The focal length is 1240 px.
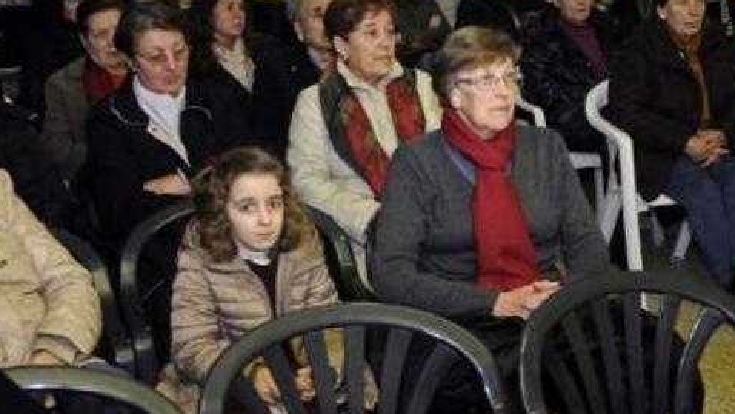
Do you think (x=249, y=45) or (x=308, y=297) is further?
(x=249, y=45)

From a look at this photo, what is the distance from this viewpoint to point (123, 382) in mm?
1911

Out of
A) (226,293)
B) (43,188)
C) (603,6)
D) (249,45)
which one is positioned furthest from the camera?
(603,6)

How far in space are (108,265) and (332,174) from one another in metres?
0.64

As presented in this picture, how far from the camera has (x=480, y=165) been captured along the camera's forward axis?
270 cm

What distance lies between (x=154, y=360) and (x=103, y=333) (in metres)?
0.13

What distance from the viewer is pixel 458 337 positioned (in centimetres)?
207

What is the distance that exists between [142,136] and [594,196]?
7.64 ft

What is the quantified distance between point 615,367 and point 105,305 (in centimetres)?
110

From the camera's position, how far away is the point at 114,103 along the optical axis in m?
3.35

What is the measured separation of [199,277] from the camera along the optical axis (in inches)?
98.5

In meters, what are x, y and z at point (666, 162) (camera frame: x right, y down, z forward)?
(1.04, -0.16, 4.27)

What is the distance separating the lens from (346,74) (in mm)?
3401

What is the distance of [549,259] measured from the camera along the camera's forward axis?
9.25 ft

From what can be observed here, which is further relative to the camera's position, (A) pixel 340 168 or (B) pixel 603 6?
(B) pixel 603 6

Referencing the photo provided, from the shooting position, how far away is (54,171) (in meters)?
3.29

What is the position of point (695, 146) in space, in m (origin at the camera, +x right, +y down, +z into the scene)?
(1.14, -0.21, 4.25)

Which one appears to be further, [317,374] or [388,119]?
[388,119]

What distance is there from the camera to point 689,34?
14.2 feet

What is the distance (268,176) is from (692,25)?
2.32 m

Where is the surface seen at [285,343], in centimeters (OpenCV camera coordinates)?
(-14, 24, 217)

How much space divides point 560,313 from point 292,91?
7.12ft

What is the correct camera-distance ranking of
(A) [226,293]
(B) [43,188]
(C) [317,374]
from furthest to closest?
(B) [43,188] > (A) [226,293] > (C) [317,374]
